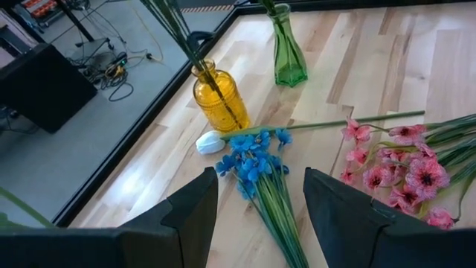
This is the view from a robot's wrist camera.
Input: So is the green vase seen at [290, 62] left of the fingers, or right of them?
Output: Right
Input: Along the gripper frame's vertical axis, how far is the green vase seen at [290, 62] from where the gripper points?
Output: Up 3.3 cm
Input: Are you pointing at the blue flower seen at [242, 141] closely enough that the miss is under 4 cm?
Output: No
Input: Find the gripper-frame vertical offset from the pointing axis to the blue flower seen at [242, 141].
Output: Down 6.5 cm
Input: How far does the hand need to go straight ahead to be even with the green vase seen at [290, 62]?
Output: 32.9 cm
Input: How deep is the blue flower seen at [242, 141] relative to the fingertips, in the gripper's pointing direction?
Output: 21.4 cm
